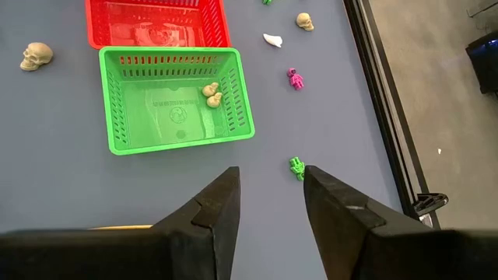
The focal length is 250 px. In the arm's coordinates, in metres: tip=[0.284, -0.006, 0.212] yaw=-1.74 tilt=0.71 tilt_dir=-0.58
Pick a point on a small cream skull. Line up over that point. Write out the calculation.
Small cream skull: pixel (39, 54)
Going straight down, the gripper lands at: (198, 202)
Offset right in the picture ≈ -0.183 m
Offset up in the picture ≈ 0.150 m
Picture right, in the arm's axes = (cos(yaw), sin(yaw)) = (cos(-1.74), sin(-1.74)) = (-0.168, -0.986)
Picture up, in the arm's axes = (-sin(yaw), cos(yaw)) = (0.986, -0.168)
Move = offset right × picture right + offset up × picture up = -0.183 × (-0.168, -0.986) + 0.150 × (0.986, -0.168) = (0.179, 0.155) m
Target = tip + move = (0.284, -0.006) + (0.179, 0.155) = (0.463, 0.149) m
Distance to move = √(0.179² + 0.155²) = 0.237 m
Already lined up (within 0.02 m)? 0.237 ≥ 0.02, so no
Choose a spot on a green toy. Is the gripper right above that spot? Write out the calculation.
Green toy: pixel (296, 163)
Going straight down, the gripper lands at: (198, 202)
Offset right in the picture ≈ 0.136 m
Offset up in the picture ≈ 0.055 m
Picture right, in the arm's axes = (cos(yaw), sin(yaw)) = (cos(-1.74), sin(-1.74)) = (-0.168, -0.986)
Picture up, in the arm's axes = (-sin(yaw), cos(yaw)) = (0.986, -0.168)
Move = offset right × picture right + offset up × picture up = 0.136 × (-0.168, -0.986) + 0.055 × (0.986, -0.168) = (0.031, -0.143) m
Target = tip + move = (0.284, -0.006) + (0.031, -0.143) = (0.315, -0.149) m
Distance to move = √(0.031² + (-0.143)²) = 0.146 m
Lined up (within 0.02 m)? 0.146 ≥ 0.02, so no
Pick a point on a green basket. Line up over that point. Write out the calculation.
Green basket: pixel (161, 117)
Going straight down, the gripper lands at: (198, 202)
Offset right in the picture ≈ -0.053 m
Offset up in the picture ≈ 0.101 m
Picture right, in the arm's axes = (cos(yaw), sin(yaw)) = (cos(-1.74), sin(-1.74)) = (-0.168, -0.986)
Picture up, in the arm's axes = (-sin(yaw), cos(yaw)) = (0.986, -0.168)
Move = offset right × picture right + offset up × picture up = -0.053 × (-0.168, -0.986) + 0.101 × (0.986, -0.168) = (0.108, 0.035) m
Target = tip + move = (0.284, -0.006) + (0.108, 0.035) = (0.392, 0.029) m
Distance to move = √(0.108² + 0.035²) = 0.114 m
Already lined up (within 0.02 m)? 0.114 ≥ 0.02, so no
